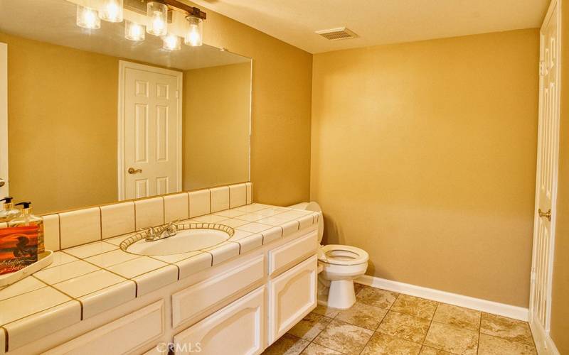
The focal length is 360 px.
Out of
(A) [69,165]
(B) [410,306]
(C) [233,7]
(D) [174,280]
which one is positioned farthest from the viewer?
(B) [410,306]

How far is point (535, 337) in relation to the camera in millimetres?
2326

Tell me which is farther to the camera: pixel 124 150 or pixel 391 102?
pixel 391 102

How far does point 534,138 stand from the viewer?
8.33 feet

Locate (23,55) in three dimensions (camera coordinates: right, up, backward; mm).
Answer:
(-1052, 492, -1447)

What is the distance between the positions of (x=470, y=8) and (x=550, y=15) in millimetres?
431

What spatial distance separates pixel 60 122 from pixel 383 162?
7.87 feet

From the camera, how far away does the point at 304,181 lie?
3.42m

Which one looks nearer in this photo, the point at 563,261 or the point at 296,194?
the point at 563,261

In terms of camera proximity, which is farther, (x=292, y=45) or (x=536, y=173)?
(x=292, y=45)

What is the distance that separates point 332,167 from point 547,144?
5.41 feet

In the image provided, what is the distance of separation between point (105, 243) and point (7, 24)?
974 millimetres

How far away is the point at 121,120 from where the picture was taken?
1813 mm

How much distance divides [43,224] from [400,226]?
2562mm

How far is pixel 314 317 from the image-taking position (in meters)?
2.68

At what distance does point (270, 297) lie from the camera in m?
1.93

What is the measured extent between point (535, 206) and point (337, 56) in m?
1.98

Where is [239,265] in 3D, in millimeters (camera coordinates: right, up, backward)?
(-213, -414, -1688)

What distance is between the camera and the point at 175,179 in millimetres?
2139

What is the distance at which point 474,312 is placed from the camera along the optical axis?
2.76m

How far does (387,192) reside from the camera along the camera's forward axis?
3.12m

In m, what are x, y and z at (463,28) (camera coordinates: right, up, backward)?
(1.29, 1.07, -2.58)

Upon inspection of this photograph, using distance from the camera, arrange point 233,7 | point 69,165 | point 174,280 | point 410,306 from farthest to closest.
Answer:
point 410,306
point 233,7
point 69,165
point 174,280
